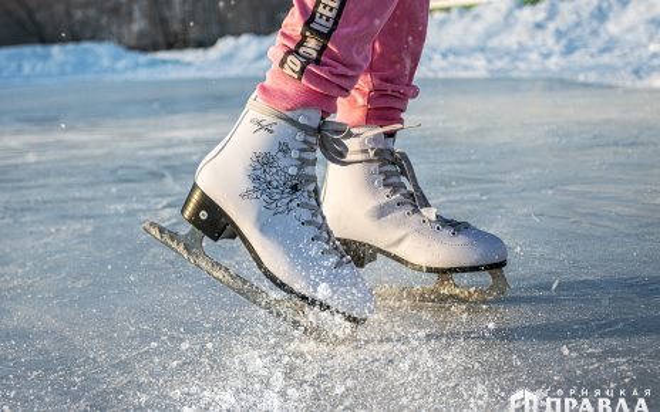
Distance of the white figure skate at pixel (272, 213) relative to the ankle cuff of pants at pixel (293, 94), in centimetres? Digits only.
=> 14.3
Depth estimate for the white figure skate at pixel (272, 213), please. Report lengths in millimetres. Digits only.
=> 1766
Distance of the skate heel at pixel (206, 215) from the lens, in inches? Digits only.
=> 70.8
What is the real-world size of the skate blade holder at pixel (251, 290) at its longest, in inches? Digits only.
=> 10.7
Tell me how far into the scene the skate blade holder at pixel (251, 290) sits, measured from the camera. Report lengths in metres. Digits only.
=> 1.746
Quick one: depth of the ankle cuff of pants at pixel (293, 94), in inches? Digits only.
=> 69.2
